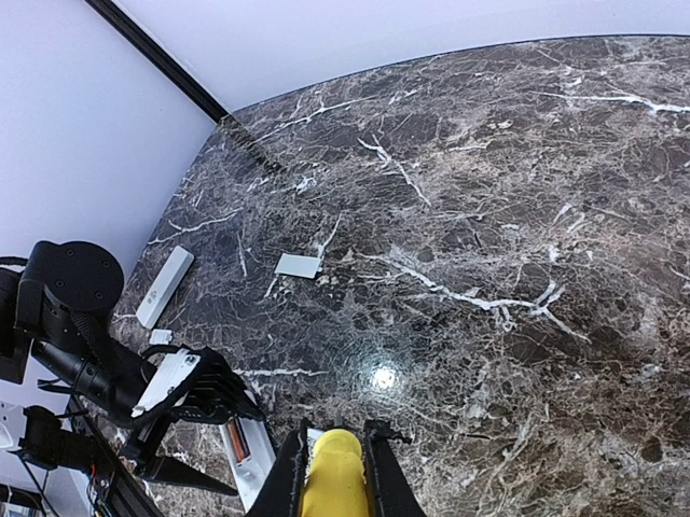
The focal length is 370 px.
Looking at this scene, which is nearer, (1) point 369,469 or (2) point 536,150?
(1) point 369,469

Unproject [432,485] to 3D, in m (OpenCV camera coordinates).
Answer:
(0.070, 0.163, 0.226)

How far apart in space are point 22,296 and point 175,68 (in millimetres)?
744

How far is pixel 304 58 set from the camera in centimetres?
60.7

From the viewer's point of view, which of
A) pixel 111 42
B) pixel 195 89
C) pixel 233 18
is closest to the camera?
pixel 233 18

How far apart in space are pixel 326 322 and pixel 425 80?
352mm

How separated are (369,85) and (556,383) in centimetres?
48.1

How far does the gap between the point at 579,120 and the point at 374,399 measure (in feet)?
1.090

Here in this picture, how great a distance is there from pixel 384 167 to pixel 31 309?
1.216ft

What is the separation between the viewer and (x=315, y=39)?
55.9 centimetres

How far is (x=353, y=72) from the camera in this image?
60.1 centimetres

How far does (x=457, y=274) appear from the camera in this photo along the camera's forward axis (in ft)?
0.988

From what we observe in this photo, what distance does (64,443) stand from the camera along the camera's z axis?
40.7cm

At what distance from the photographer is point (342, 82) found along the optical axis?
0.576 meters

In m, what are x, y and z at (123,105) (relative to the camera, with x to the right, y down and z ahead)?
(-0.457, -0.334, 0.661)

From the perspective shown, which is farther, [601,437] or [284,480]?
[601,437]

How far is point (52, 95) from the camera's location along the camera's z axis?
0.532 metres

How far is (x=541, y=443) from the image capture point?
0.201m

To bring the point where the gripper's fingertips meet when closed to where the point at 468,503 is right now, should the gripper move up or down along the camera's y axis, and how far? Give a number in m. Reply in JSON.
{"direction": "down", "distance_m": 0.117}

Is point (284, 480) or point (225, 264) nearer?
point (284, 480)

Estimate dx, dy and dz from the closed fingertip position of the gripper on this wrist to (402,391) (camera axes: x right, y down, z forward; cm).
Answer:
(5.3, 5.3, 18.4)

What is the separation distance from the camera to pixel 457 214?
1.081 ft

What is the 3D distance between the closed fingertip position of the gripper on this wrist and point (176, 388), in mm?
150

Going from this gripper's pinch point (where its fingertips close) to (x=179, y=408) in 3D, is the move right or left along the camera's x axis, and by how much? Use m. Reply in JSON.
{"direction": "left", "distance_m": 0.096}

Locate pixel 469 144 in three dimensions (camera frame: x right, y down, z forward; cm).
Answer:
(14.3, -12.1, 36.1)

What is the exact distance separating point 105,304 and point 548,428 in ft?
0.974

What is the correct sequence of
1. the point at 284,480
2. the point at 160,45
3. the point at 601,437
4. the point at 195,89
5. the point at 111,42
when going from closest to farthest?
the point at 284,480 < the point at 601,437 < the point at 111,42 < the point at 160,45 < the point at 195,89
